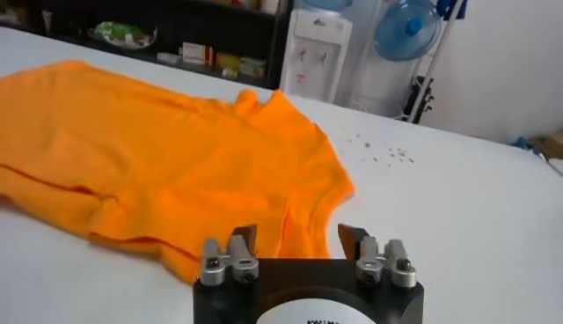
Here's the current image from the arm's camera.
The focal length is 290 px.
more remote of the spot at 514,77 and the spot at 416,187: The spot at 514,77
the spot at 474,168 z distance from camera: 47.6 centimetres
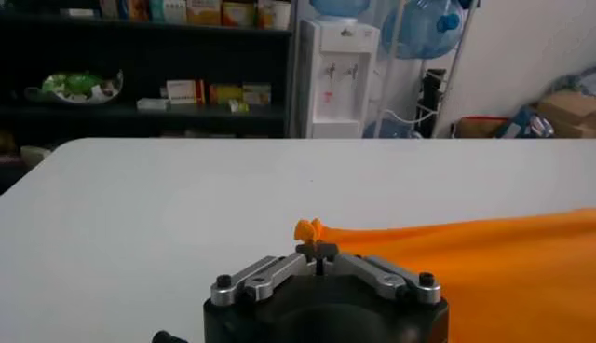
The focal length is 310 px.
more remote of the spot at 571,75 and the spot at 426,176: The spot at 571,75
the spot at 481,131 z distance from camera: 200.4 centimetres
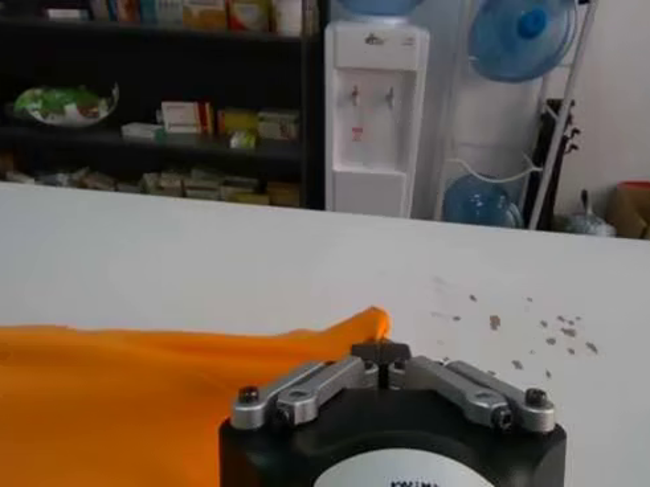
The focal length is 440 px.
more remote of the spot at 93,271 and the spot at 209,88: The spot at 209,88
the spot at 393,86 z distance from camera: 128.0 centimetres
